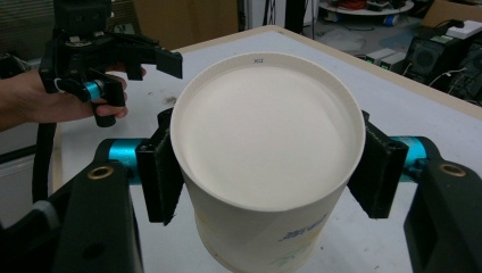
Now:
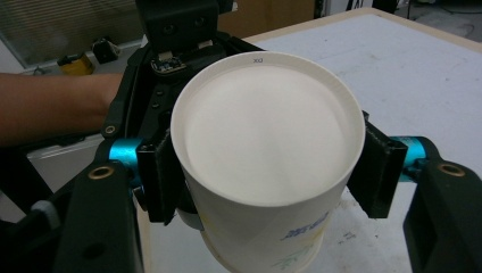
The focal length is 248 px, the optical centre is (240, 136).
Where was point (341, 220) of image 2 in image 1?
hidden
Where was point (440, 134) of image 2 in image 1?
hidden
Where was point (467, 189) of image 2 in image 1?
on the gripper
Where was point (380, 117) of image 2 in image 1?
hidden
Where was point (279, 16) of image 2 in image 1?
[205, 30]
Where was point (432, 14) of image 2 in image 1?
[335, 30]
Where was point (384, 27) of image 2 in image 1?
[282, 42]
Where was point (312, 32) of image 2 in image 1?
[224, 46]
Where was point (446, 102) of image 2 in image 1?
hidden
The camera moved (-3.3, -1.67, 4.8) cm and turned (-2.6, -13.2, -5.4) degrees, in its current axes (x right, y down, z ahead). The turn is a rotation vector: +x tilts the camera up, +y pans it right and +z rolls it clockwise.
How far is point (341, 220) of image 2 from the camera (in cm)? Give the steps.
Match in image 1: hidden, so can't triangulate
Depth by eye: about 21.1 cm
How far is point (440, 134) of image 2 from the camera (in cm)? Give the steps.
Match in image 1: hidden, so can't triangulate
Depth by eye: about 26.4 cm
